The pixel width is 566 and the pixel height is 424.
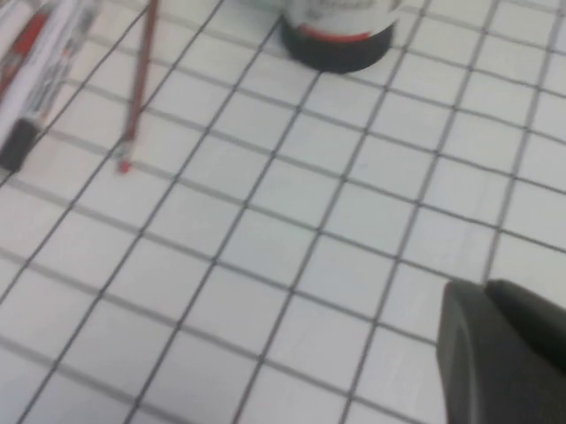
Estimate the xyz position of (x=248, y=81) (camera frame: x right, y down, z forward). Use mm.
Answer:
(-19, -95, 371)

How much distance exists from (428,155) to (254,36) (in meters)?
0.154

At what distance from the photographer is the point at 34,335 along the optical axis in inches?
11.10

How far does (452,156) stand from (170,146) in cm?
18.0

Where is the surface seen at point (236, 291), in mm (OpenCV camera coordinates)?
(-22, 41, 294)

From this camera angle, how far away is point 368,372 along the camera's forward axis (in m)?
0.271

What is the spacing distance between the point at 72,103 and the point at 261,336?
0.676 ft

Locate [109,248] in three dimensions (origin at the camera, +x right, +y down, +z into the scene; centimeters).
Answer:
(-9.5, 1.8, 30.7)

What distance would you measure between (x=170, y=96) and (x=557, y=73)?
10.56 inches

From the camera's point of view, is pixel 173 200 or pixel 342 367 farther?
pixel 173 200

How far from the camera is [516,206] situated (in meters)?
0.322

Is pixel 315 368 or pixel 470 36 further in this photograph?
pixel 470 36

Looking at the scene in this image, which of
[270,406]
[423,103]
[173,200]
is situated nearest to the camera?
[270,406]

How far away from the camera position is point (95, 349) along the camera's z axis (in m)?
0.278

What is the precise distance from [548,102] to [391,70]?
0.349 ft

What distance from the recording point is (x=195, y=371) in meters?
0.272

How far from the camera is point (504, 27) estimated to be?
0.396 m

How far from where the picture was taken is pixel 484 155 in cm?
34.1

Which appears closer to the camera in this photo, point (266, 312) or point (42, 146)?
point (266, 312)

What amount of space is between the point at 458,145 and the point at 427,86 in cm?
5.2

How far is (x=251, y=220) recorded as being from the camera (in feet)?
1.039

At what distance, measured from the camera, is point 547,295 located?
293mm

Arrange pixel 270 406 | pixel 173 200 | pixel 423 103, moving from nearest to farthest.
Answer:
pixel 270 406, pixel 173 200, pixel 423 103
